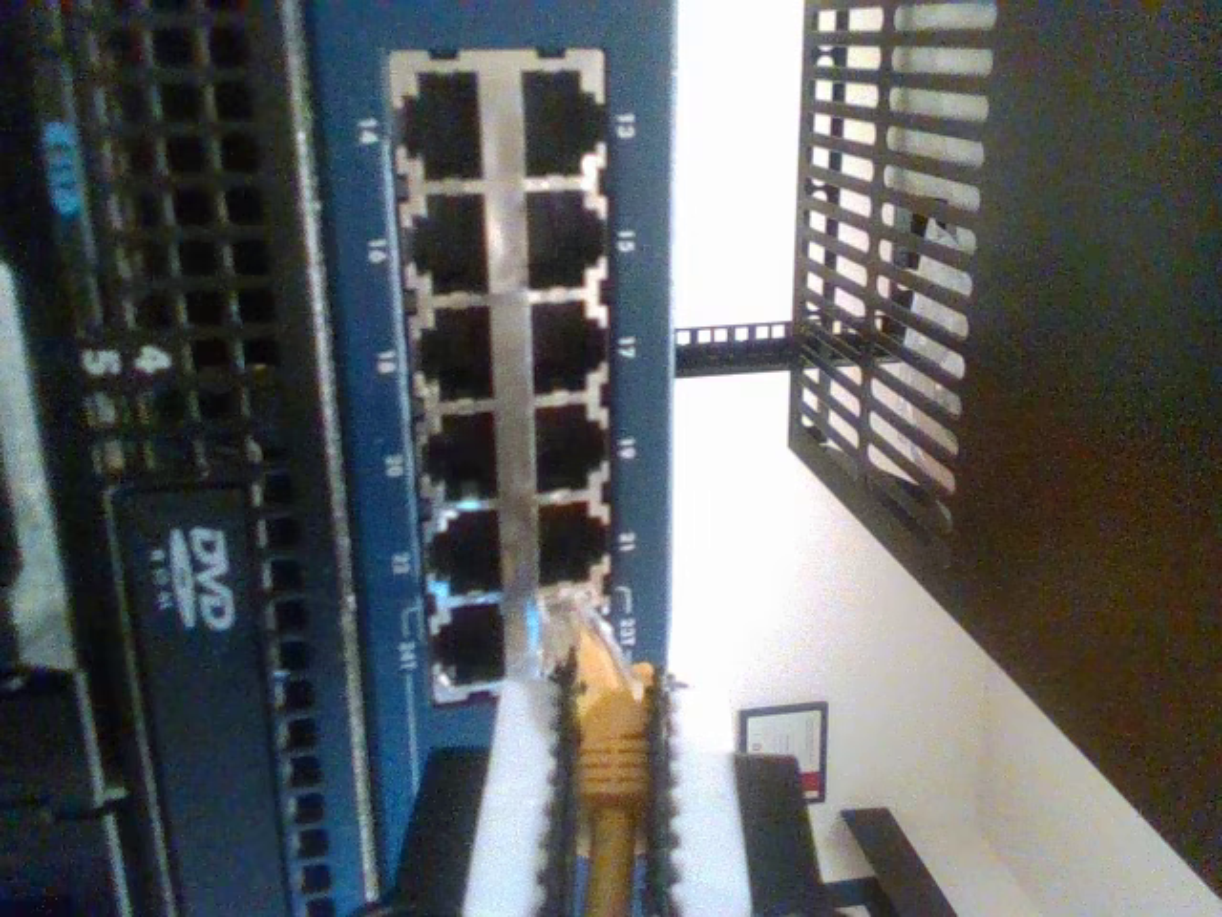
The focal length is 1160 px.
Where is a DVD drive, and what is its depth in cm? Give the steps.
Position in the image: (193, 652)
Opposite edges: (146, 706), (265, 693)
Span in the image = sqrt((265 - 146)^2 + (706 - 693)^2) = 120 px
Physical span: about 1.4 cm
Distance = focal length * physical span / span in the image = 1160 * 1.4 / 120 = 13.5 cm
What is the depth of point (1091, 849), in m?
3.326
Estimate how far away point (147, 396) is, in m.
0.134
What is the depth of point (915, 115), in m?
0.437
